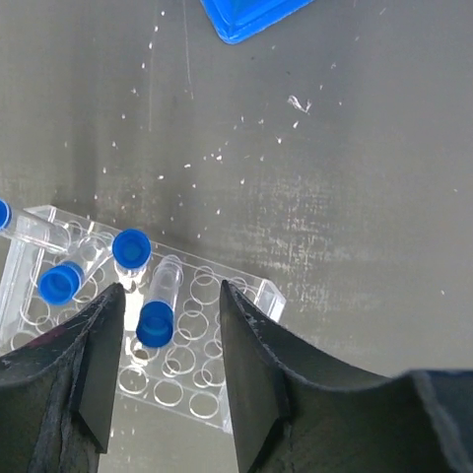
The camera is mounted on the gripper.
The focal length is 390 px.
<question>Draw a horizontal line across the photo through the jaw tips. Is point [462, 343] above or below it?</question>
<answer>below</answer>
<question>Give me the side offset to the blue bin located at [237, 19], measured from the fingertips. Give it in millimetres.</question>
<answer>right 30 mm</answer>
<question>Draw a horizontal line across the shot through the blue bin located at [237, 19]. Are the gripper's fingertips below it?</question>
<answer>yes</answer>
